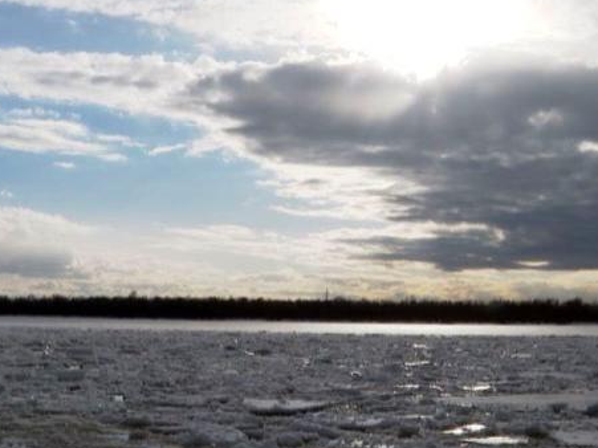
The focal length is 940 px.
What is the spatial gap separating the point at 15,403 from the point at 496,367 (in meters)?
9.40

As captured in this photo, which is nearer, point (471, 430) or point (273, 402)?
point (471, 430)

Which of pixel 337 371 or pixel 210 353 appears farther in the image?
pixel 210 353

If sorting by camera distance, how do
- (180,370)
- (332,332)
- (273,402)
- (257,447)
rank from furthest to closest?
(332,332) > (180,370) > (273,402) > (257,447)

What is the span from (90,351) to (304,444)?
498 inches

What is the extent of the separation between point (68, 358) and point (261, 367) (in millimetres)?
3868

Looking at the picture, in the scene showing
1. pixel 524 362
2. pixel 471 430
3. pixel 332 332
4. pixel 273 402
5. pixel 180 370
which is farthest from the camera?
pixel 332 332

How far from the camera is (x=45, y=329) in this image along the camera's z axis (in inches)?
1387

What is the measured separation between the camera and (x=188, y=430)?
8.37 m

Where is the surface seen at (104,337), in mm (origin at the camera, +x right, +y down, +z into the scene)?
(-5704, 3332, 27695)

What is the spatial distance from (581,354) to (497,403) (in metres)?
11.5

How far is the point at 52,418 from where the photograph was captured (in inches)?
364

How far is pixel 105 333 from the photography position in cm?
3136

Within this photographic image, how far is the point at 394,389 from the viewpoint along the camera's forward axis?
12.6 meters

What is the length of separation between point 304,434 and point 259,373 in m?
6.77

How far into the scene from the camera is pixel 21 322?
4770 cm

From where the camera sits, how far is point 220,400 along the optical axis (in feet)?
36.1

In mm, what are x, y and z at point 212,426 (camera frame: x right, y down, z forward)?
(-786, 1847, 8573)

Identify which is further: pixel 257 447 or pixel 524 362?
pixel 524 362

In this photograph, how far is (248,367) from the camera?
52.8 ft

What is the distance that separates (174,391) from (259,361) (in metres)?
5.87

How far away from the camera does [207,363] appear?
55.4 ft

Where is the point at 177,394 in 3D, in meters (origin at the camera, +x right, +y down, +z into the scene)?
(-1.52, 2.13, 11.76)
